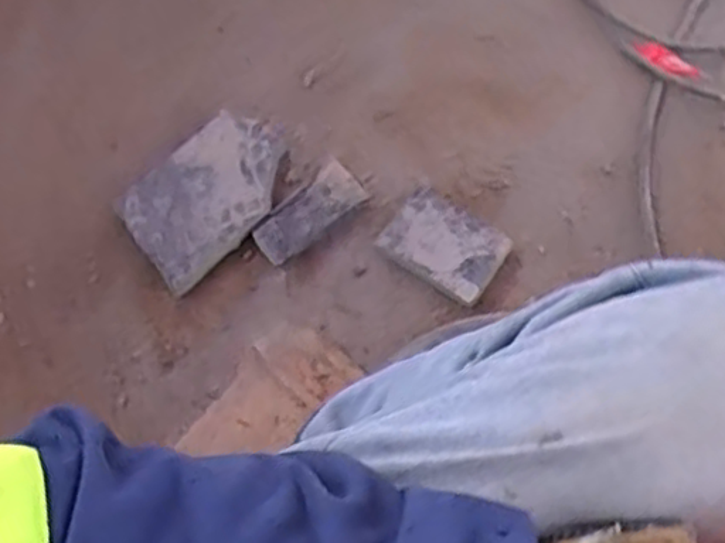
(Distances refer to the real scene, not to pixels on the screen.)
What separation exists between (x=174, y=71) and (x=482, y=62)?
1.080ft

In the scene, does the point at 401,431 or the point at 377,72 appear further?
the point at 377,72

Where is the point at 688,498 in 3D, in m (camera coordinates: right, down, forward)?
(0.115, 0.080, 0.301)

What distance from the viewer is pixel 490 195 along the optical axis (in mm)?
865

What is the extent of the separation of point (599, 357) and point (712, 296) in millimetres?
58

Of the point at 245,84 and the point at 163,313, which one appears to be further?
the point at 245,84

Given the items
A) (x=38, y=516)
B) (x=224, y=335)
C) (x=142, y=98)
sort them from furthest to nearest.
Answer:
(x=142, y=98) → (x=224, y=335) → (x=38, y=516)

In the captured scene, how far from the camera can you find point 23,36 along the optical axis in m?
0.978

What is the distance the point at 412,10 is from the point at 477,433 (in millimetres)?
693

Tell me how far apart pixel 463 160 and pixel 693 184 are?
0.748 feet

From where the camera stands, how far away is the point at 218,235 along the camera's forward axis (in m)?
0.847

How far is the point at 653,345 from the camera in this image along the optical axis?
319 mm

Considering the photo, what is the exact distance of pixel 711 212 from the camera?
0.835 meters

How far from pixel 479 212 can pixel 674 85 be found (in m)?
0.242

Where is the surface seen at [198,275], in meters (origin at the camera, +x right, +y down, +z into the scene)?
(-0.158, 0.003, 0.838)

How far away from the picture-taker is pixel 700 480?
0.300 metres

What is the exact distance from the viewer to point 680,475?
0.990ft

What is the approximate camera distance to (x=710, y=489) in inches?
11.82

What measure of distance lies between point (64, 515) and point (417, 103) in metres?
0.707

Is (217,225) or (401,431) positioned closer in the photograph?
(401,431)

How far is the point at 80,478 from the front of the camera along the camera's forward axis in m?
0.256

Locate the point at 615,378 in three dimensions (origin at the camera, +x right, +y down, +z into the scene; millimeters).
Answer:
(93, 39, 316)

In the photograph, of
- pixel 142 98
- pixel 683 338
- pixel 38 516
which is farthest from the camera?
pixel 142 98
